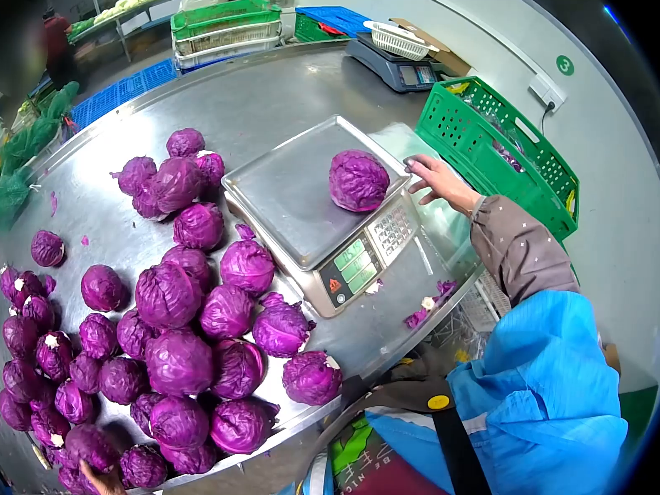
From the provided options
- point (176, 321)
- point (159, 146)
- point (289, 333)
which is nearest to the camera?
point (176, 321)

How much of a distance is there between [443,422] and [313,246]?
33.8 centimetres

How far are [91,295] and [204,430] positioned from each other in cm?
34.0

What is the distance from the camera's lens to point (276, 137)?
2.176 ft

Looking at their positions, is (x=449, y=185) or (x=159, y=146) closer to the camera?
(x=449, y=185)

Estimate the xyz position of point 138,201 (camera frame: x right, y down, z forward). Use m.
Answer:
(-0.403, -0.102, 0.426)

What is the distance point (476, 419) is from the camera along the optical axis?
0.15 metres

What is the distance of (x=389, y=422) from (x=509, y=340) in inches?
6.05

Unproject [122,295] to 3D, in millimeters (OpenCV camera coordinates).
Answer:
(-455, 106, 421)

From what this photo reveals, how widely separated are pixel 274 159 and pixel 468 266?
57.6 cm

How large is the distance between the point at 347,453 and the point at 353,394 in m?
0.17

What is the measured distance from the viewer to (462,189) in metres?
0.34

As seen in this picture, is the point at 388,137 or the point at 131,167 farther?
the point at 388,137

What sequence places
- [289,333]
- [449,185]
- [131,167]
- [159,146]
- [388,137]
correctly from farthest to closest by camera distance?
[388,137], [159,146], [131,167], [289,333], [449,185]

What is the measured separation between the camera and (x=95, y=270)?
1.143 ft

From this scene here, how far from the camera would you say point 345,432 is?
0.26 meters

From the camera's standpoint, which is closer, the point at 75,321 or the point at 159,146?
the point at 75,321

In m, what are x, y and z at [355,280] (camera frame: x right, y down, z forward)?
(0.052, 0.066, 0.511)

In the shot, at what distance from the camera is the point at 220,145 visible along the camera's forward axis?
0.61 m

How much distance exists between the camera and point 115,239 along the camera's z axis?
1.518 feet

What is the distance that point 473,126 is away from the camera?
606mm

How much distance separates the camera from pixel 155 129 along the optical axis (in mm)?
597

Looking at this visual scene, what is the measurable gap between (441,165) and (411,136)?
1.543ft
